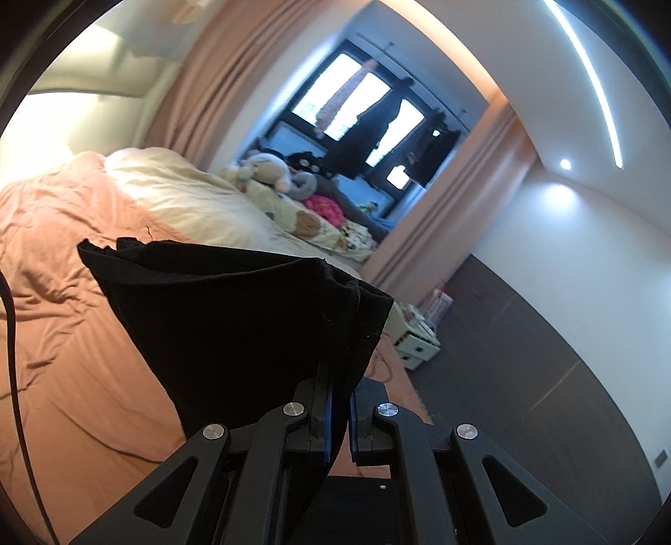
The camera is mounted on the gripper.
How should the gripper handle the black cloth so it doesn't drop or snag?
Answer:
Pinch it firmly and lift slowly.
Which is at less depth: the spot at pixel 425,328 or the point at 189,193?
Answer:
The point at 189,193.
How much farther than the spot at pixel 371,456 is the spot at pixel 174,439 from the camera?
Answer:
About 0.290 metres.
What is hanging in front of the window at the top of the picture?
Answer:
Several pieces of clothing are hanging there.
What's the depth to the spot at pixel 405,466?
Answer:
About 0.052 metres.
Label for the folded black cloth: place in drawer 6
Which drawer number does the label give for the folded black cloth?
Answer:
Drawer 6
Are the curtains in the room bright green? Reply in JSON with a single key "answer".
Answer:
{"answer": "no"}
